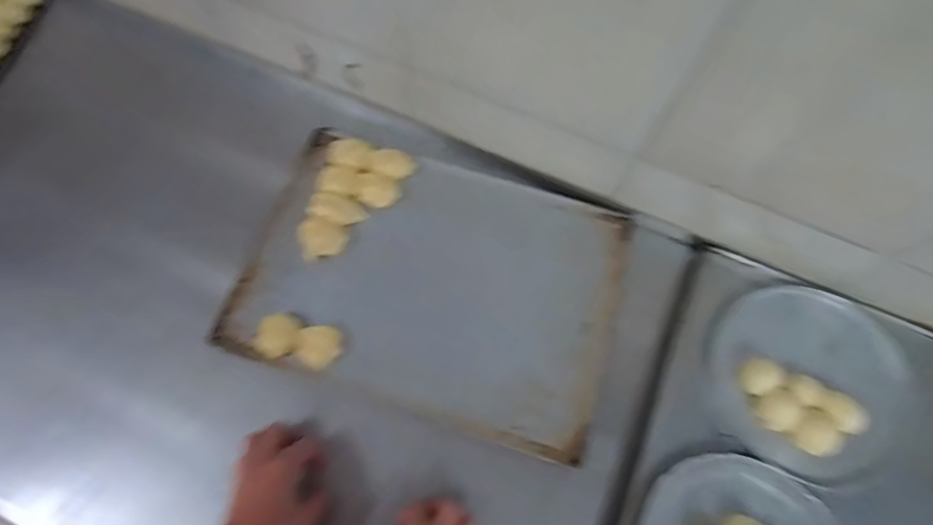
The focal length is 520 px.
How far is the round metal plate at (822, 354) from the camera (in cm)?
60.0
